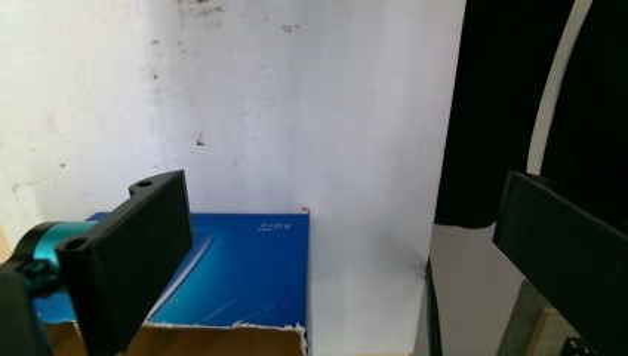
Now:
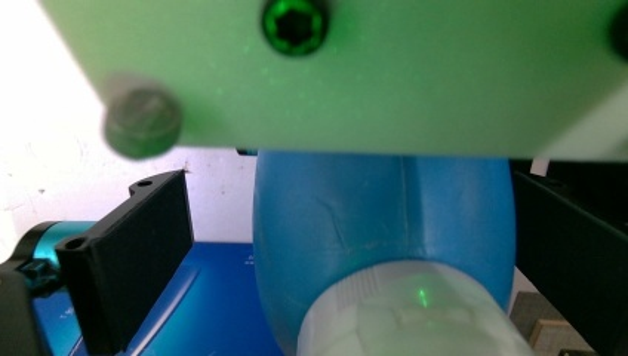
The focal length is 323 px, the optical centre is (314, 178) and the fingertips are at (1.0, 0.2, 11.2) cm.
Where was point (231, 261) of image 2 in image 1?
[245, 229]
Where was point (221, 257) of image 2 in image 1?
[235, 225]
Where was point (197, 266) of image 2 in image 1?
[213, 232]
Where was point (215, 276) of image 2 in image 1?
[231, 241]
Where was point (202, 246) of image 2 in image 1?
[216, 217]
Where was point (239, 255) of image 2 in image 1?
[252, 224]
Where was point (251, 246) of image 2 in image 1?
[263, 216]
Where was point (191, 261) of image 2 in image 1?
[206, 229]
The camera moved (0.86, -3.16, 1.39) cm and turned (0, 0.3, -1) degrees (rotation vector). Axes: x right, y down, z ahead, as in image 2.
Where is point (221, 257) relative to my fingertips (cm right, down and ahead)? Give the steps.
In image 1: (235, 225)
Lens distortion: small
Without the rotation = (235, 225) rotated by (0, -0.3, 1) degrees = (232, 224)
Disparity in y = 224 − 257 = -33 px
Pixels from centre = 224 − 178 = 46 px
Depth = (focal length × move down − pixels from centre × move ahead) ÷ disparity = (323 × (-3.16) − 46 × 1.39) ÷ (-33) = (-1020.68 − 63.94) ÷ (-33) = -1084.62 ÷ (-33) = 32.9 cm
Right of the camera = (x − centre x) × depth ÷ focal length = (221 − 314) × 32.9 ÷ 323 = -9.5 cm
Down from the camera = (y − centre y) × depth ÷ focal length = (257 − 178) × 32.9 ÷ 323 = 8.0 cm
Offset = (right, down, depth) − fingertips = (-9.5, 8.0, 32.9) − (1.0, 0.2, 11.2) = (-10.5, 7.8, 21.7) cm
If I closed now, would that point be between the fingertips? no
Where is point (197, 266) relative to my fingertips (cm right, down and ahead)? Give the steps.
In image 1: (213, 232)
Lens distortion: small
Without the rotation = (213, 232) rotated by (0, -0.3, 1) degrees = (210, 230)
Disparity in y = 230 − 266 = -36 px
Pixels from centre = 230 − 178 = 52 px
Depth = (focal length × move down − pixels from centre × move ahead) ÷ disparity = (323 × (-3.16) − 52 × 1.39) ÷ (-36) = (-1020.68 − 72.28) ÷ (-36) = -1092.96 ÷ (-36) = 30.4 cm
Right of the camera = (x − centre x) × depth ÷ focal length = (197 − 314) × 30.4 ÷ 323 = -11.0 cm
Down from the camera = (y − centre y) × depth ÷ focal length = (266 − 178) × 30.4 ÷ 323 = 8.3 cm
Offset = (right, down, depth) − fingertips = (-11.0, 8.3, 30.4) − (1.0, 0.2, 11.2) = (-12.0, 8.1, 19.2) cm
If I closed now, would that point be between the fingertips? no
